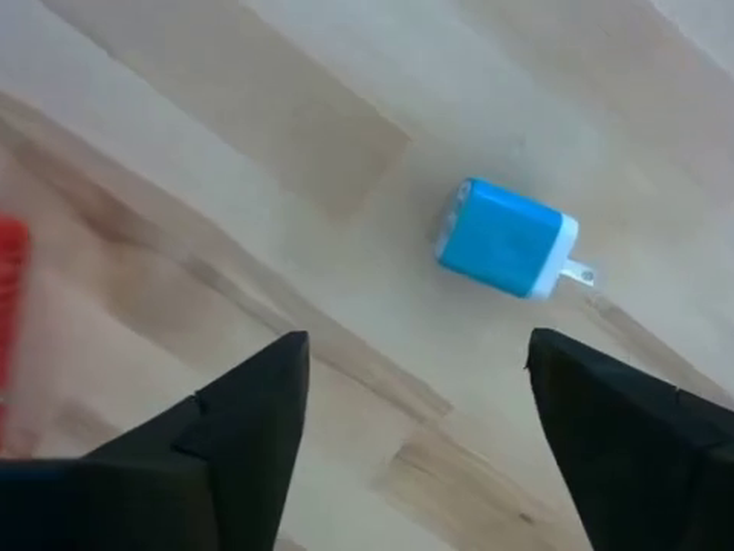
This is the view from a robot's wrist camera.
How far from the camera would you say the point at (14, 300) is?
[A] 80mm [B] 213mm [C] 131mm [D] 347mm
B
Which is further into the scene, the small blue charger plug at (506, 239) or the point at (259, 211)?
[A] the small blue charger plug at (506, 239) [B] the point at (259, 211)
B
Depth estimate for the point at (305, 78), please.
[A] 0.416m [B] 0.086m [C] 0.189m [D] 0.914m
C
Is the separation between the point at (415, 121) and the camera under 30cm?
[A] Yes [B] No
A
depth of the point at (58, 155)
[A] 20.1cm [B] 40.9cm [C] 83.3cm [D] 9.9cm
A
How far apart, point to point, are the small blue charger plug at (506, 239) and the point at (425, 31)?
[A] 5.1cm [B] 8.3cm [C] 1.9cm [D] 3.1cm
B
